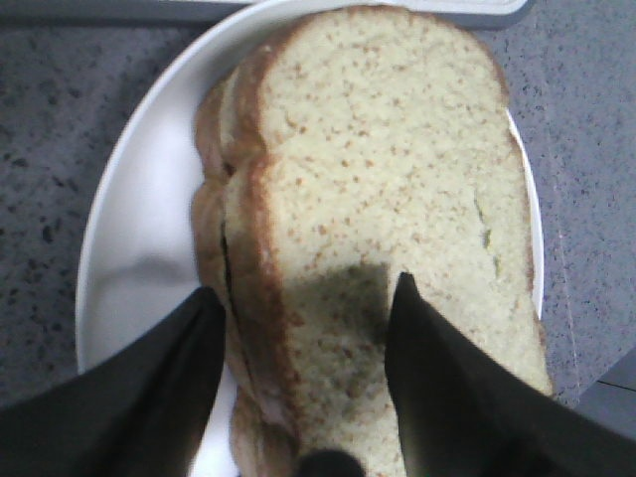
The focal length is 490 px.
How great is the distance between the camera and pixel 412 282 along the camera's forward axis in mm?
121

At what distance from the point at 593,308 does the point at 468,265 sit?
173mm

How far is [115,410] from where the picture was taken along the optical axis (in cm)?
6.7

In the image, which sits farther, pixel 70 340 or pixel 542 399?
pixel 70 340

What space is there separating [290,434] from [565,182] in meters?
0.214

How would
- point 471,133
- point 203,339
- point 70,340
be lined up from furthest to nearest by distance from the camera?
1. point 471,133
2. point 70,340
3. point 203,339

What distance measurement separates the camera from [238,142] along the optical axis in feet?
0.375

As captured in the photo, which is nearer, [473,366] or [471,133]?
[473,366]

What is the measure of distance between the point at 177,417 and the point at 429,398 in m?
0.048

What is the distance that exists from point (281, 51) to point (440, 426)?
8.6cm

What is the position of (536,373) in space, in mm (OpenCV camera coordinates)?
(77, 55, 174)

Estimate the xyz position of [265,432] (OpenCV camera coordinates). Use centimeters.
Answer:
(-1.4, 5.6, 12.8)

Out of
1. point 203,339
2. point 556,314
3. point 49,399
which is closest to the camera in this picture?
point 49,399

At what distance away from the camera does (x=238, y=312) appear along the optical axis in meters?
0.124

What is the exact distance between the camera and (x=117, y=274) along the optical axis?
0.121 m

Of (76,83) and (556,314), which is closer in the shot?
(76,83)

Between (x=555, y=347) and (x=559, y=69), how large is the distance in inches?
5.77

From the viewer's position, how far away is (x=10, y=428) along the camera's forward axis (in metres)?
0.062

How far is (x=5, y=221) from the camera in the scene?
11.7 cm

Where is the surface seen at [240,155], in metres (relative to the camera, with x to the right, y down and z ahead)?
(-0.018, -0.014, 0.115)

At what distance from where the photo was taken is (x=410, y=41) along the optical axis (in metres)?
0.137

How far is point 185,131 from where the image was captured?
0.440 ft

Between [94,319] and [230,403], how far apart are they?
0.052m
